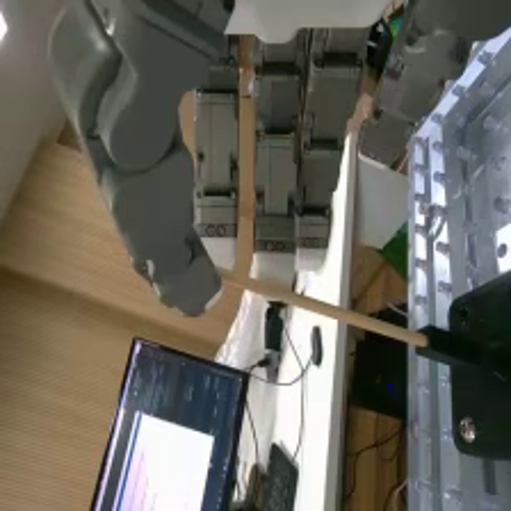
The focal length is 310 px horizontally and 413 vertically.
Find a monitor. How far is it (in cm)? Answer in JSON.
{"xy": [172, 423], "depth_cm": 80.3}
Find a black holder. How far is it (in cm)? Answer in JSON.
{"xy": [461, 347], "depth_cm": 15.8}
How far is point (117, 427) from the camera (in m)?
0.799
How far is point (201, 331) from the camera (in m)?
2.463
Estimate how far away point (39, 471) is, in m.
2.162
